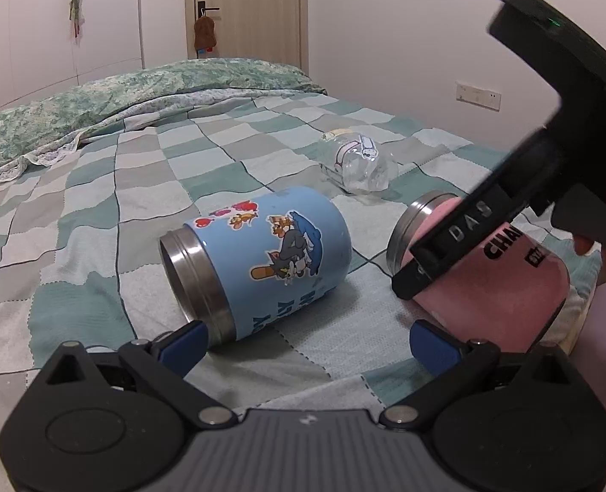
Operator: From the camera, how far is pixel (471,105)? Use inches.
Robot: Pixel (471,105) sits about 51.8 inches away.
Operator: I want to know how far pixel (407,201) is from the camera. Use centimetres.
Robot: 35.3 centimetres, roughly.
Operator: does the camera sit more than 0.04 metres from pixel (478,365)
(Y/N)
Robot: Y
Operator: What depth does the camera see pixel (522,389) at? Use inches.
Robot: Around 2.3 inches.
